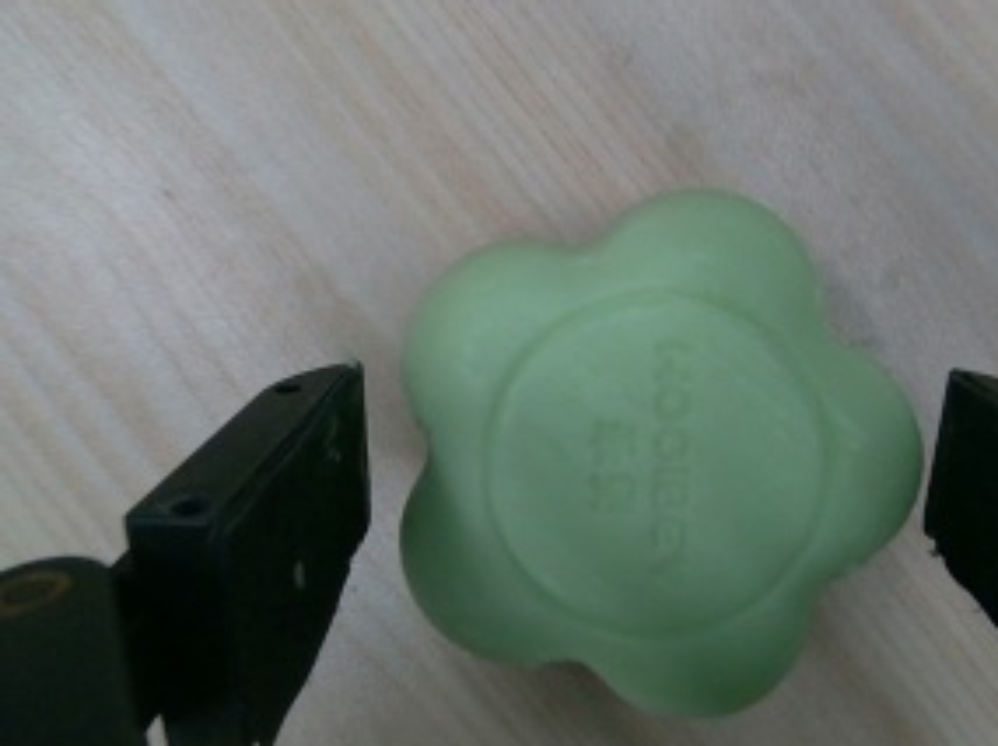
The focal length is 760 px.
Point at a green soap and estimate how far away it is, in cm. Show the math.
Position in the image: (670, 474)
Edges: (652, 708), (671, 194)
Span in the image = √((671 − 652)² + (708 − 194)²) = 514 px
Real span ≈ 6.1 cm
Distance from the camera = focal length × real span / span in the image = 760 × 6.1 / 514 = 9.0 cm
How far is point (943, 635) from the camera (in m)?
0.123
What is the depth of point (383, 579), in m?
0.121
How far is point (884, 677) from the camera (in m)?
0.123
